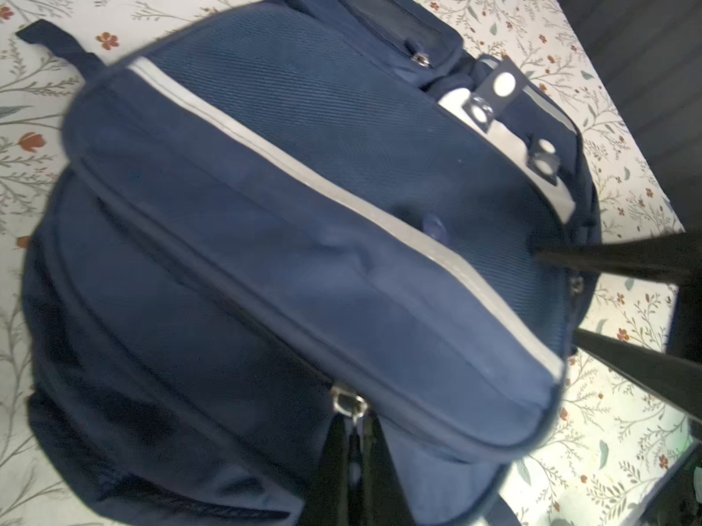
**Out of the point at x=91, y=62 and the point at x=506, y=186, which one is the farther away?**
Of the two, the point at x=91, y=62 and the point at x=506, y=186, the farther is the point at x=91, y=62.

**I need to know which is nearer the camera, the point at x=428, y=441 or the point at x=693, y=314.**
Checking the point at x=428, y=441 against the point at x=693, y=314, the one with less depth is the point at x=428, y=441.

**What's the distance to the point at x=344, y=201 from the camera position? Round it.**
The point at x=344, y=201 is at a depth of 0.12m.

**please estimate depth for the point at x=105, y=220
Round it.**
From where the picture was taken, the point at x=105, y=220 is about 0.11m away.

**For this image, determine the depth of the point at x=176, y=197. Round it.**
The range from the camera to the point at x=176, y=197 is 0.10m.

